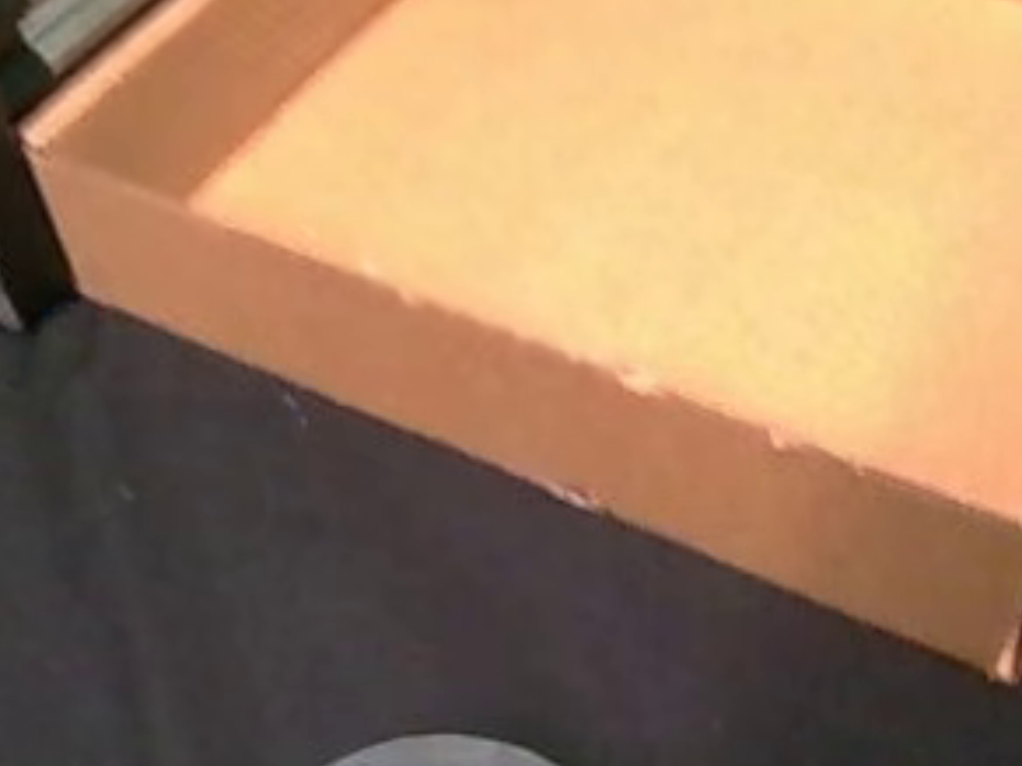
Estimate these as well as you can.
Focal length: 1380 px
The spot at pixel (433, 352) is 1.1 inches above the table.
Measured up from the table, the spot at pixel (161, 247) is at 1.0 inches.
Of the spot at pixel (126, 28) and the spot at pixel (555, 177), the spot at pixel (126, 28) is higher.
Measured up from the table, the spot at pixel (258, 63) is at 0.7 inches.
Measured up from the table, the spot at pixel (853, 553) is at 0.7 inches.
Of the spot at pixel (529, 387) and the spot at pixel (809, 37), the spot at pixel (809, 37) is lower.
